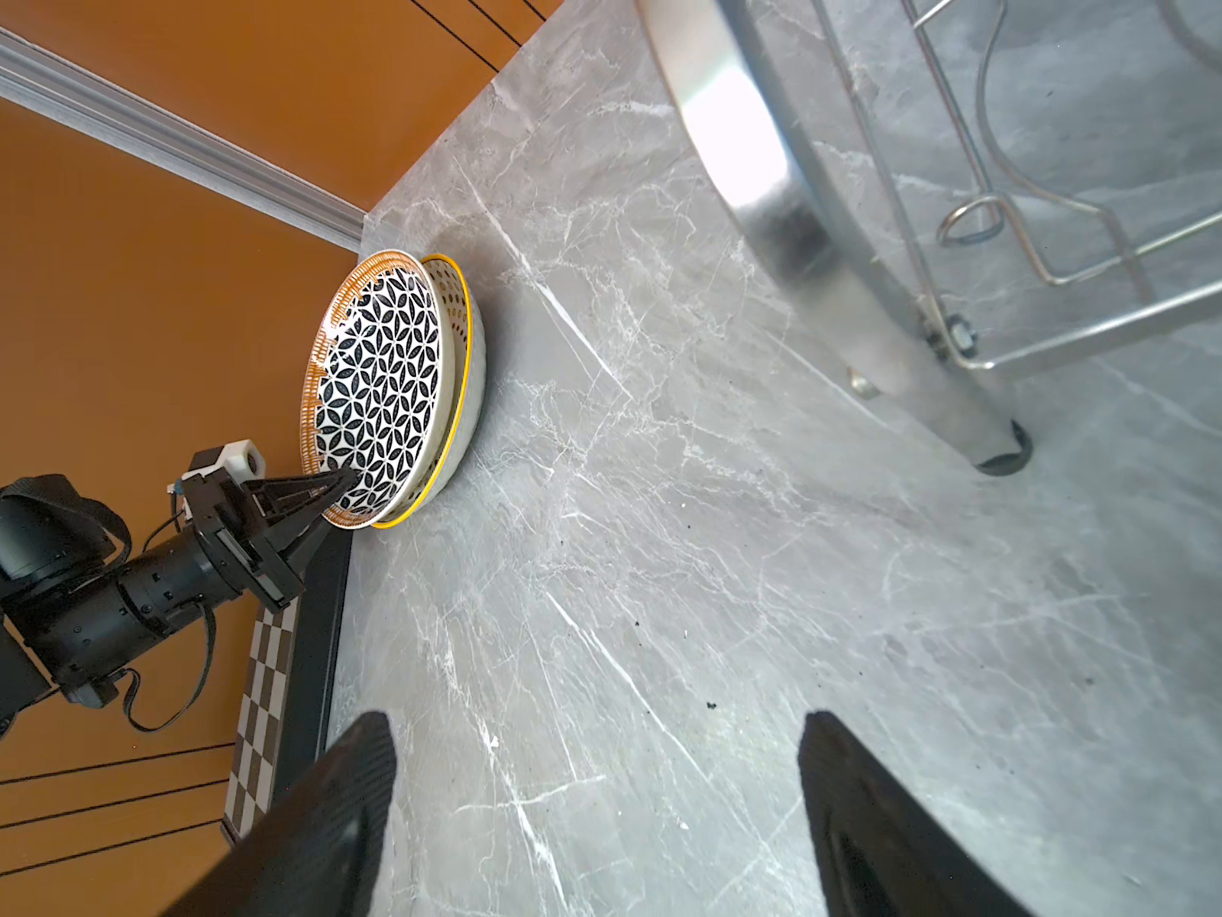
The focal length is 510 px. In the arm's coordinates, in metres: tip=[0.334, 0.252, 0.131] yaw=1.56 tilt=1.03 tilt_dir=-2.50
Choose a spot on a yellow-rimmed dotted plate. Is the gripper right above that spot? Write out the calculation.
Yellow-rimmed dotted plate: pixel (462, 349)
Going straight down, the gripper lands at: (855, 683)
Error right in the picture ≈ -0.218 m
Error up in the picture ≈ 0.178 m
Picture right, in the arm's axes = (cos(yaw), sin(yaw)) = (cos(1.56), sin(1.56)) = (0.011, 1.000)
Picture up, in the arm's axes = (-sin(yaw), cos(yaw)) = (-1.000, 0.011)
Move = error right · picture right + error up · picture up = -0.218 · (0.011, 1.000) + 0.178 · (-1.000, 0.011) = (-0.180, -0.216) m
New position = tip + move = (0.334, 0.252) + (-0.180, -0.216) = (0.154, 0.036) m
Length of the move = √((-0.180)² + (-0.216)²) = 0.281 m
Lined up (within 0.02 m)? 0.281 ≥ 0.02, so no
